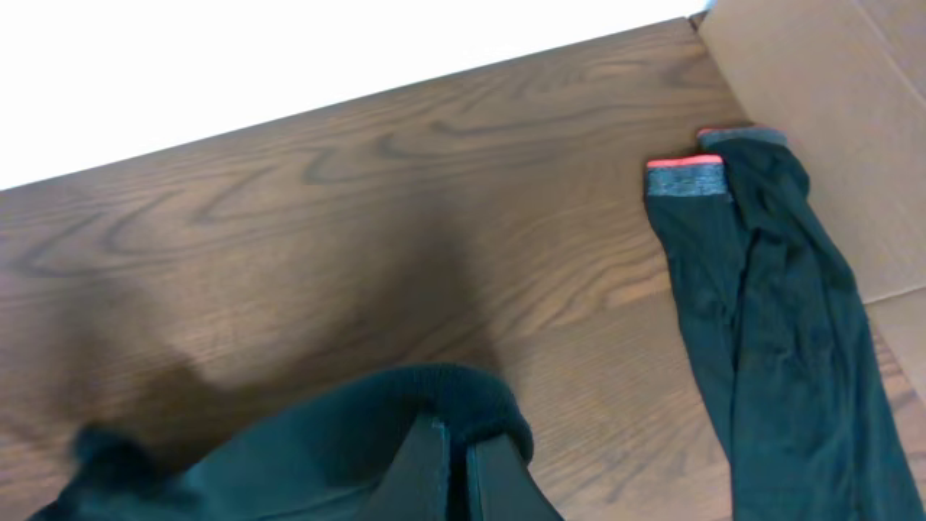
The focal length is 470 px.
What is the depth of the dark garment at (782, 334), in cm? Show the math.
Real size ≈ 18.9 cm
Edge pixels: (691, 361), (863, 312)
Apparent size = √((863 - 691)² + (361 - 312)²) = 179 px
Distance = focal length × real size / apparent size = 470 × 18.9 / 179 = 49.6 cm
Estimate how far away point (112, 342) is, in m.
0.499
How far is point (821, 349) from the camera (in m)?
0.482
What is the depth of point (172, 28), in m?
0.429
